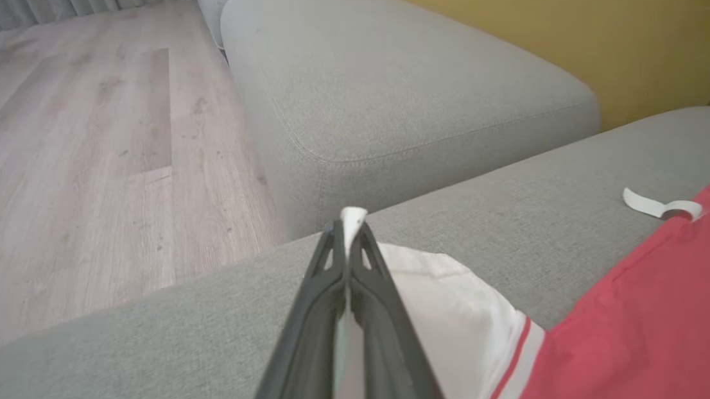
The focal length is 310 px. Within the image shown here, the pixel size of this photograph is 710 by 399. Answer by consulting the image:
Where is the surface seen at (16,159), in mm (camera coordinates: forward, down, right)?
(957, -134, -1123)

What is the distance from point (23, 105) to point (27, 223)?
35.16 inches

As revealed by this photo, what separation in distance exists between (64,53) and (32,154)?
3.918 feet

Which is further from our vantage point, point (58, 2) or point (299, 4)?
point (58, 2)

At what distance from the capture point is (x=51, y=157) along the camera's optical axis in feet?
3.157

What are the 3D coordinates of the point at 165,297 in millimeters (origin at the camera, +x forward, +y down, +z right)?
(238, 77, -149)

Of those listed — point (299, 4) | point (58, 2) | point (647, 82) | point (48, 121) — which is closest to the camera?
point (647, 82)

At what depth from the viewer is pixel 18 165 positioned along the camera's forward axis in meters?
0.932

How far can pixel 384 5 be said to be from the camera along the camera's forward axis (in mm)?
864

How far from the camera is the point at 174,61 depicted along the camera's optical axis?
1.551 metres

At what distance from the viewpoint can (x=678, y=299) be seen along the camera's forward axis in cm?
19.4

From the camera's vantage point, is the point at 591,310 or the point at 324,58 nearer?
the point at 591,310

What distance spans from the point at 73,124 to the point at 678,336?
1.608 metres

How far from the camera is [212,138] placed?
1.036 m

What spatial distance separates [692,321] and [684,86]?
580 mm

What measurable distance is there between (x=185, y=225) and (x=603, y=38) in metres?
0.957

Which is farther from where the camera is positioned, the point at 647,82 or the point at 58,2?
the point at 58,2

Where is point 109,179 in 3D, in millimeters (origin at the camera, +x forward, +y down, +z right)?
(878, -58, -717)

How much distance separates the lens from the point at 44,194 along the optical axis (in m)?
0.832

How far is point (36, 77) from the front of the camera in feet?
4.772

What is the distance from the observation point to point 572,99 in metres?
0.512

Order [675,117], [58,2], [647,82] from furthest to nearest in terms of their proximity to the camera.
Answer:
[58,2] → [647,82] → [675,117]

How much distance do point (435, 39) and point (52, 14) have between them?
3238 millimetres
